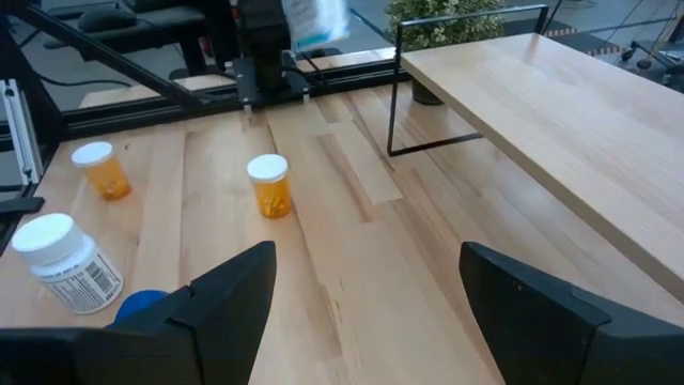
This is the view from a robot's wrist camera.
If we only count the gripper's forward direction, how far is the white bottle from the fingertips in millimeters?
158 millimeters.
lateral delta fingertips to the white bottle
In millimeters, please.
240 millimeters to the left.
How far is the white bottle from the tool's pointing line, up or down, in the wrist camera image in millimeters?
106 millimeters down.
